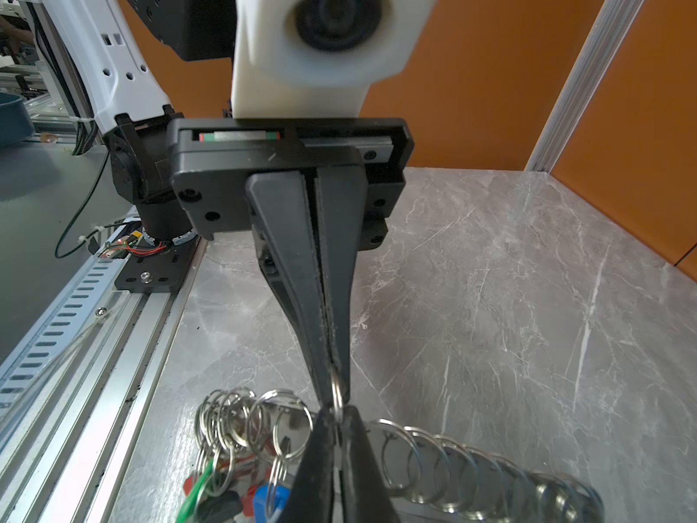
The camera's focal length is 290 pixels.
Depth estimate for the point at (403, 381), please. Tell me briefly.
About 286 mm.

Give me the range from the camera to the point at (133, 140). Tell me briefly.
Approximately 279 mm.

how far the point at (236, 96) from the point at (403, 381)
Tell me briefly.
Close to 260 mm.

